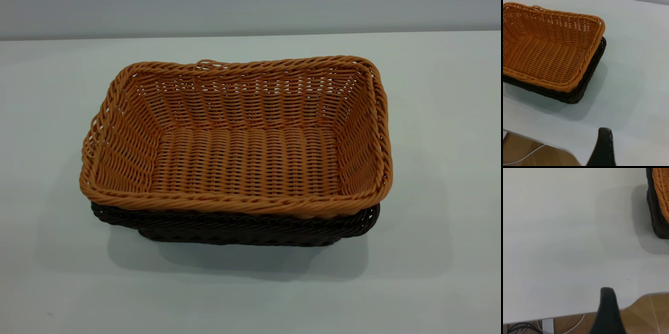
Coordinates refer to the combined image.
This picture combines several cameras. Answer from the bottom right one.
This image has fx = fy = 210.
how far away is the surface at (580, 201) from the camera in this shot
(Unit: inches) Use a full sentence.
Looking through the camera, the surface at (580, 201) is about 22.2 inches away.
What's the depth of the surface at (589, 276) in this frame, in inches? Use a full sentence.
In this image, the depth of the surface at (589, 276) is roughly 19.0 inches.
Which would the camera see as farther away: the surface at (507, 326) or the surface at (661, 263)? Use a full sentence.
Of the surface at (507, 326) and the surface at (661, 263), the camera is farther from the surface at (507, 326).
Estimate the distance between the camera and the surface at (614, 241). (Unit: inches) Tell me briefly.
The surface at (614, 241) is at a depth of 20.4 inches.
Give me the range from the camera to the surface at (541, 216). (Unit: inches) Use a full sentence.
From the lens, the surface at (541, 216) is about 21.4 inches away.
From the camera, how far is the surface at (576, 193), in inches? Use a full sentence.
The estimated depth of the surface at (576, 193) from the camera is 22.6 inches.
